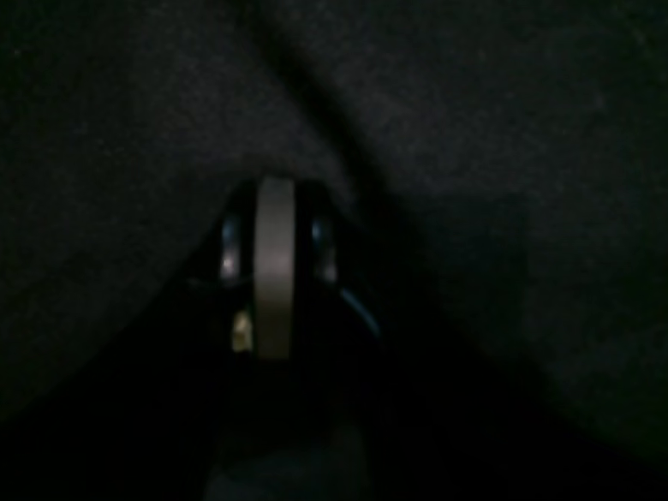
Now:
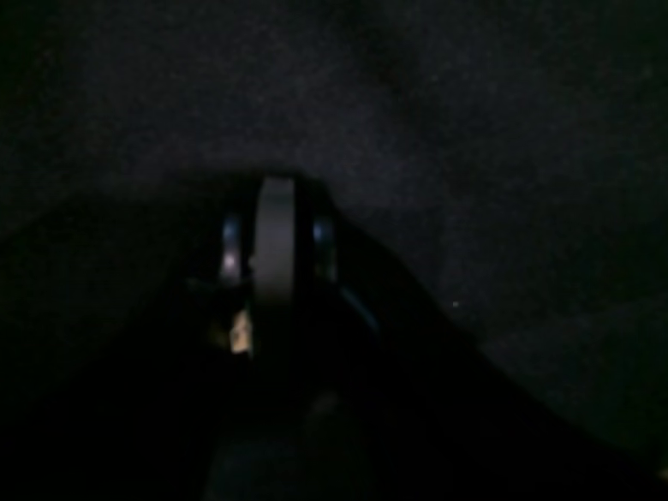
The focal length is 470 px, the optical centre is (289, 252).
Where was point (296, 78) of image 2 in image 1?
[210, 99]
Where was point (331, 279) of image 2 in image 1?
on the gripper
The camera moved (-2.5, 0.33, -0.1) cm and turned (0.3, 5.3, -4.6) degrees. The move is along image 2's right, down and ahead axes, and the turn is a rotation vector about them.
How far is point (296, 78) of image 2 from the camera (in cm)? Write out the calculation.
In image 1: (210, 99)
Lens distortion: small
Corrected for the turn = (210, 99) rotated by (-0.3, -5.3, 4.6) degrees = (177, 91)
Parallax in x = 177 − 296 = -119 px
Pixels from centre = 177 − 289 = -112 px
Depth = (focal length × move right − pixels from centre × move ahead) / parallax = (470 × (-2.5) − (-112) × (-0.1)) / (-119) = (-1175 − 11.2) / (-119) = -1186.2 / (-119) = 10.0 cm
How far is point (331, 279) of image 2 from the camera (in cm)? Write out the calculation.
In image 1: it moves with the camera, so can't triangulate
Depth by eye ≈ 8.1 cm
